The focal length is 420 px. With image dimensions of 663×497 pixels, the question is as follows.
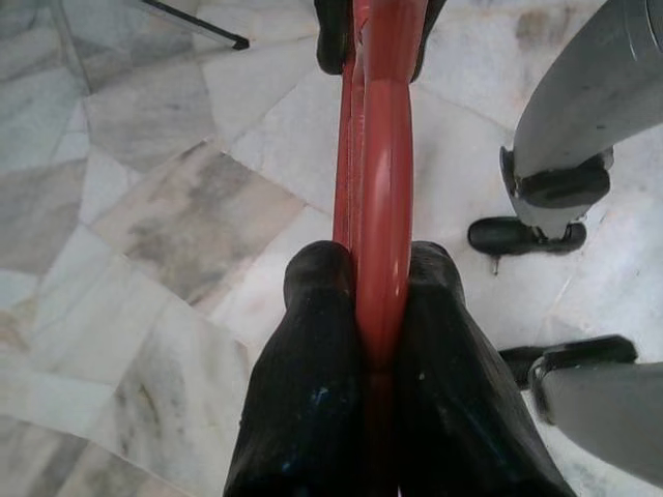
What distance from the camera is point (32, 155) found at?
0.932 metres

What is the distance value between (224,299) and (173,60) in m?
0.544

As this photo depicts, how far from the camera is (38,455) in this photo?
0.819 metres

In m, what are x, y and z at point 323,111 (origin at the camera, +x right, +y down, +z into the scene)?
(-0.018, -0.272, 0.795)

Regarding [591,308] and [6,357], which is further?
[6,357]

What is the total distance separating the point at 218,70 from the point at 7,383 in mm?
796

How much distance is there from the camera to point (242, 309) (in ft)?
2.497

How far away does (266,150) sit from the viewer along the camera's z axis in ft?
2.646

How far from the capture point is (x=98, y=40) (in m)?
0.943

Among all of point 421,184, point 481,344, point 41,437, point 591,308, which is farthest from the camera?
point 41,437

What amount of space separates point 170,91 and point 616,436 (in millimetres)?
940

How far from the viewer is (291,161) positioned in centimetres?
79.0

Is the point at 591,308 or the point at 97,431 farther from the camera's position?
the point at 97,431

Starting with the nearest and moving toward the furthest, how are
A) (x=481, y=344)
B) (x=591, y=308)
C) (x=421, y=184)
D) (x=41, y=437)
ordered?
(x=481, y=344) → (x=591, y=308) → (x=421, y=184) → (x=41, y=437)

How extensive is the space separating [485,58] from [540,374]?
59.5 cm

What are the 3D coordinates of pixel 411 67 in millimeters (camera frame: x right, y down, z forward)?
(14, -33, 73)

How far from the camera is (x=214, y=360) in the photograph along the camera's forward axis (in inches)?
29.82

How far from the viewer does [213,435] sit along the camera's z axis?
735 millimetres

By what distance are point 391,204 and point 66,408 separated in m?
0.982

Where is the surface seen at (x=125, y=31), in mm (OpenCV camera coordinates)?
(-475, -505, 932)

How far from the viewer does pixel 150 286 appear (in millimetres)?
814

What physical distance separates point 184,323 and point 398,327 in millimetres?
784
